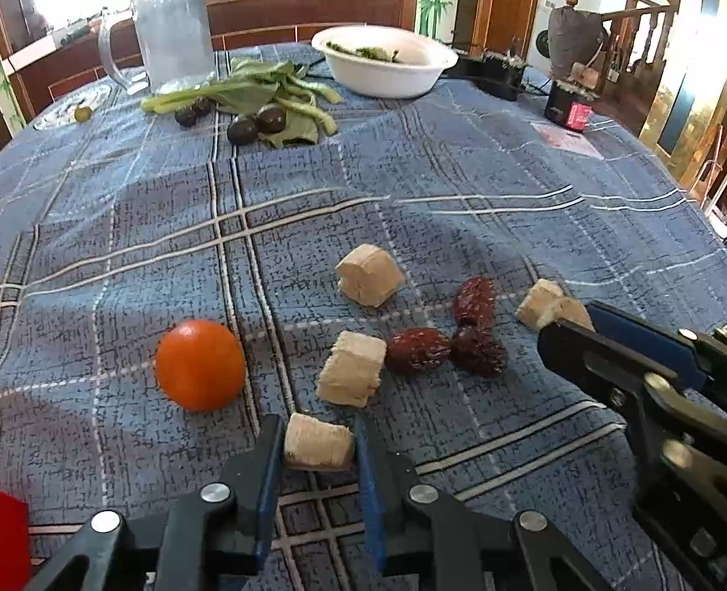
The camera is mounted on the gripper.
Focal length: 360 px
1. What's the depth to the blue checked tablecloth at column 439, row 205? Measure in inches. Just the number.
8.5
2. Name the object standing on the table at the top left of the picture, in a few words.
a clear pitcher with a handle
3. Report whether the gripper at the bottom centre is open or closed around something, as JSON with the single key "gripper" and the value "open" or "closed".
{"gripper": "closed"}
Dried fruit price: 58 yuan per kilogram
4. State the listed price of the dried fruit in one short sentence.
The dried fruit is listed at 58 yuan per kilogram.
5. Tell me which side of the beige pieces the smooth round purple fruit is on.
The smooth round fruit is orange-red, not purple, and it is to the left of the beige pieces.
